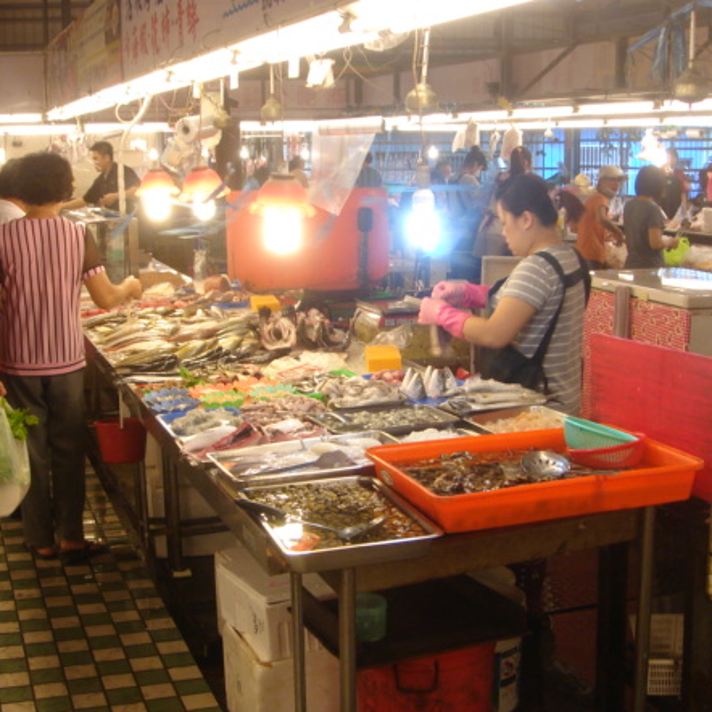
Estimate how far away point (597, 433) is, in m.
3.404
